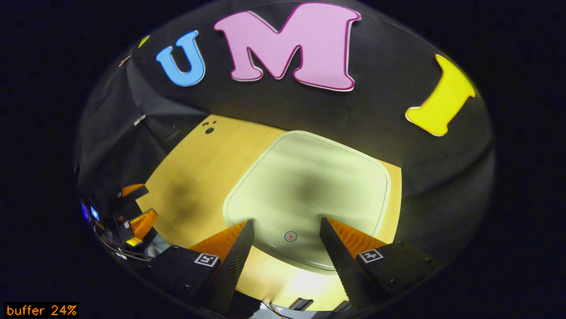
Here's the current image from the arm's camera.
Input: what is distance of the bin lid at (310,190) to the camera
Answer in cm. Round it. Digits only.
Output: 18
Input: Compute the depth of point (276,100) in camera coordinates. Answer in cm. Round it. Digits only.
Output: 41
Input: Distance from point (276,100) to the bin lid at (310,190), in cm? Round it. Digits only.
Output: 36
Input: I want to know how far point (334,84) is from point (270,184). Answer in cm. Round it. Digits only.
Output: 28
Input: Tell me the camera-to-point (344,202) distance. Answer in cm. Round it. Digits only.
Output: 17
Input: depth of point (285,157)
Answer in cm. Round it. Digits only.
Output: 21
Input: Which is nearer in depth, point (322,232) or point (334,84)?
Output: point (322,232)
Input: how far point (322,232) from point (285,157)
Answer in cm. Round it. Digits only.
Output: 13
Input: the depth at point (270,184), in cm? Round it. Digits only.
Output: 19
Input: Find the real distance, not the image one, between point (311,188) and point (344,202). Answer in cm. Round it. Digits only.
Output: 5
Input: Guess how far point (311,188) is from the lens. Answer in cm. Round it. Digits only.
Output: 18
